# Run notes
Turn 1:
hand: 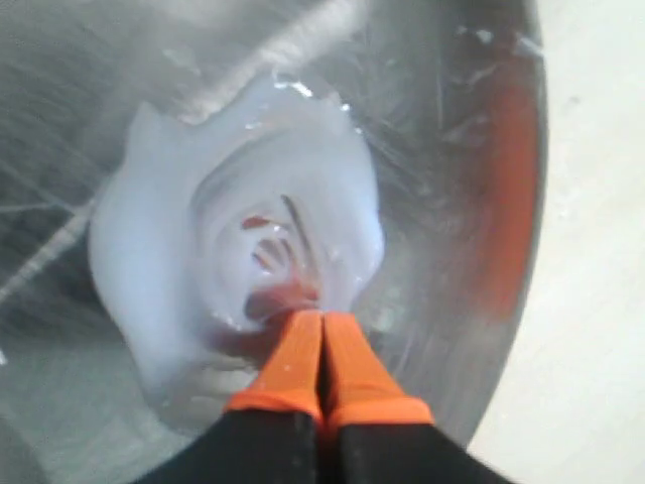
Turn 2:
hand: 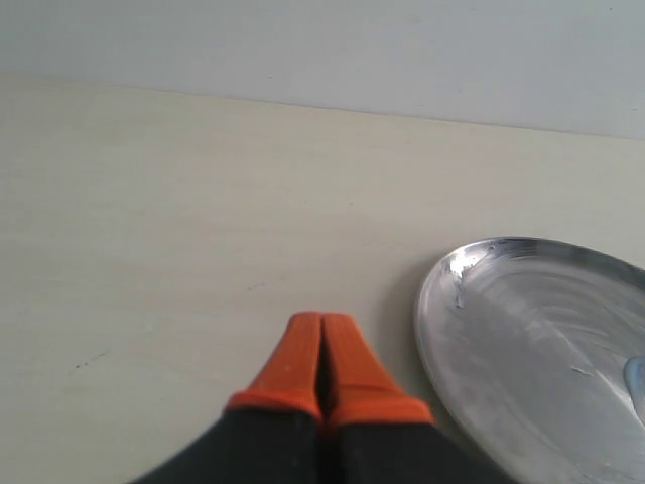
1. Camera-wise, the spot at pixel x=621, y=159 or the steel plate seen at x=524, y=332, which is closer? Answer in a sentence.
From the camera's viewpoint, the closer of the spot at pixel x=621, y=159 and the steel plate seen at x=524, y=332 is the steel plate seen at x=524, y=332.
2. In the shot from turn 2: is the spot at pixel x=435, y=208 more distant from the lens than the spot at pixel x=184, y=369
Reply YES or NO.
YES
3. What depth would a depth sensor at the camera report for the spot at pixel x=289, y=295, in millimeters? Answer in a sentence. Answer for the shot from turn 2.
The spot at pixel x=289, y=295 is at a depth of 376 mm.
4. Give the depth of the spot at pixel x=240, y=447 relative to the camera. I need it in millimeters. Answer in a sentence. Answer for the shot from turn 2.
Relative to the camera, the spot at pixel x=240, y=447 sits at a depth of 66 mm.
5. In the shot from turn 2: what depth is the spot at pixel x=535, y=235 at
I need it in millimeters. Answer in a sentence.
The distance from the camera to the spot at pixel x=535, y=235 comes out to 470 mm.
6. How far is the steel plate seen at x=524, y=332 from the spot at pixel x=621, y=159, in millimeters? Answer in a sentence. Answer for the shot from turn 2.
The segment joining the steel plate seen at x=524, y=332 and the spot at pixel x=621, y=159 has a length of 378 mm.
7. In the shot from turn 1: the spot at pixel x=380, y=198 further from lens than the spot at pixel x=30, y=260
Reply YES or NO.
YES
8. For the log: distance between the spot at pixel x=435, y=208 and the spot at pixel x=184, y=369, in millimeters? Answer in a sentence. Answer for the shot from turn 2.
The estimated distance from the spot at pixel x=184, y=369 to the spot at pixel x=435, y=208 is 288 mm.
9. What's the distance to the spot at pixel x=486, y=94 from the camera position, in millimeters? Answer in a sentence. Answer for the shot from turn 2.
The z-distance from the camera to the spot at pixel x=486, y=94 is 659 mm.
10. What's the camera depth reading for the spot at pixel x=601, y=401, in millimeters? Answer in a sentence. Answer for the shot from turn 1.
The scene depth at the spot at pixel x=601, y=401 is 186 mm.
